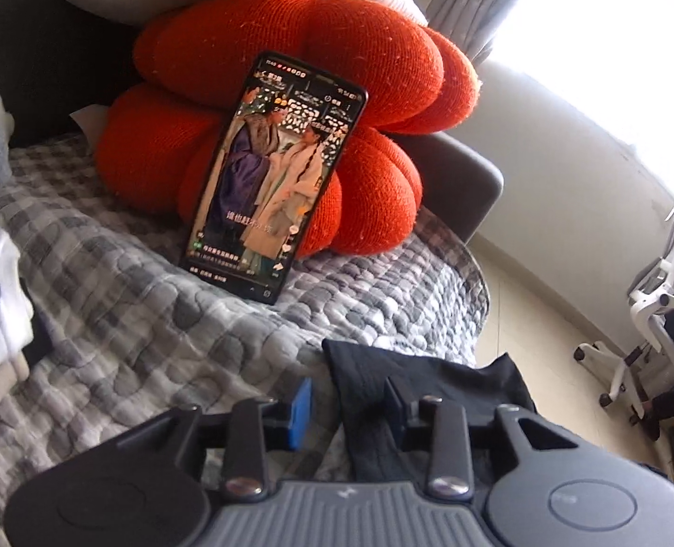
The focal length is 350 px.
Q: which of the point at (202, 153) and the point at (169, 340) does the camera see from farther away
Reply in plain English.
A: The point at (202, 153), by depth.
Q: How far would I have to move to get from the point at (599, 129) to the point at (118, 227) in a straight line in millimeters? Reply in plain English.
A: They're about 2091 mm apart.
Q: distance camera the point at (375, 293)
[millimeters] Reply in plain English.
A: 308 mm or so.
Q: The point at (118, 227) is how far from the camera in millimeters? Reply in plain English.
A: Roughly 222 mm from the viewpoint.
